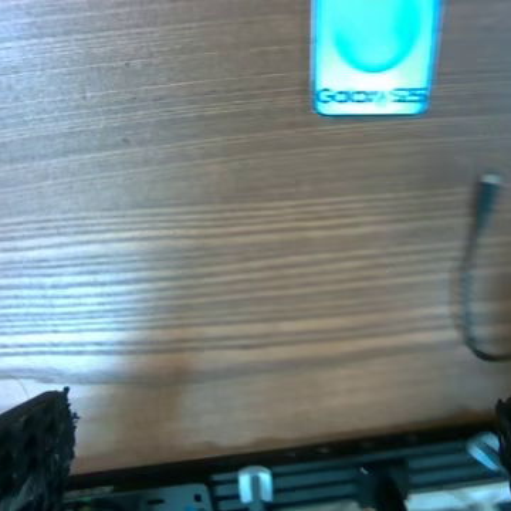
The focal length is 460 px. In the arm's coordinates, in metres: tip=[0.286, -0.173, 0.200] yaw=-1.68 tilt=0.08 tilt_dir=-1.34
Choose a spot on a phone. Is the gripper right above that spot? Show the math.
Phone: pixel (375, 34)
Where the gripper would land: (268, 167)
Offset right in the image ~ 0.062 m
Offset up in the image ~ 0.078 m
Image right, in the arm's axes = (cos(yaw), sin(yaw)) = (cos(-1.68), sin(-1.68)) = (-0.109, -0.994)
Image up, in the arm's axes = (-sin(yaw), cos(yaw)) = (0.994, -0.109)
Move = offset right * image right + offset up * image up = 0.062 * (-0.109, -0.994) + 0.078 * (0.994, -0.109) = (0.071, -0.070) m
New position = tip + move = (0.286, -0.173) + (0.071, -0.070) = (0.357, -0.243) m
Length of the move = sqrt(0.071**2 + (-0.070)**2) = 0.100 m
Lined up (within 0.02 m)? 0.100 >= 0.02, so no
